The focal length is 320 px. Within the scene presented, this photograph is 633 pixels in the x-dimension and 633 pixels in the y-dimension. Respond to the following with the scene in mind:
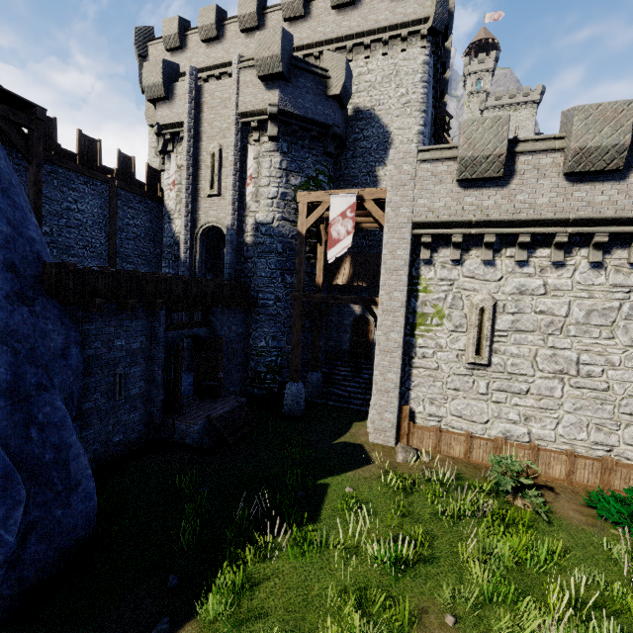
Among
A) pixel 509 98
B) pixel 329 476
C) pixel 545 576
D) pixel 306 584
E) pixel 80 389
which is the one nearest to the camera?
pixel 306 584

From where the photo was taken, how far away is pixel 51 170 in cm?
1370

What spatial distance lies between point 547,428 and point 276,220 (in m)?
14.1

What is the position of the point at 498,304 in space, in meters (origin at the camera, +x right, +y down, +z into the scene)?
(6.26, -0.42, 10.85)

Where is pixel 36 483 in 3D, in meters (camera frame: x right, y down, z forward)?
(-5.30, 3.15, 5.98)

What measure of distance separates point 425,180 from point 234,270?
9.88m

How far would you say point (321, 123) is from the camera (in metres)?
16.1

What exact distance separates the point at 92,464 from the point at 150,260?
12777 mm

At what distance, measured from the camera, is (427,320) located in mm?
11656

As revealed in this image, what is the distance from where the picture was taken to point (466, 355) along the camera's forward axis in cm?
1123

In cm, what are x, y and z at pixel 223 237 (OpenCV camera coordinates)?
(-567, -477, 1919)

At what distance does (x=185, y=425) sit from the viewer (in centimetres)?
1095

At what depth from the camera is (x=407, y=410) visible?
38.4 ft

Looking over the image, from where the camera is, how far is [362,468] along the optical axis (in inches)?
399

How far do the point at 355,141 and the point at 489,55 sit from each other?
79.7 meters

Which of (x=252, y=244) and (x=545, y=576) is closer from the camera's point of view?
(x=545, y=576)

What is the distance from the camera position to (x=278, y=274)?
16.3 m

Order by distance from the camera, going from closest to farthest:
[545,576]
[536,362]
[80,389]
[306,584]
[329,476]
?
[306,584], [545,576], [80,389], [329,476], [536,362]

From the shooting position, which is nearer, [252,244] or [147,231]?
[252,244]

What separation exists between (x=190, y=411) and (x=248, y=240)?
8.86 m

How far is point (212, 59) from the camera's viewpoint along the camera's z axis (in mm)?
20891

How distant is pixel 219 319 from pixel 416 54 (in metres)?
17.5
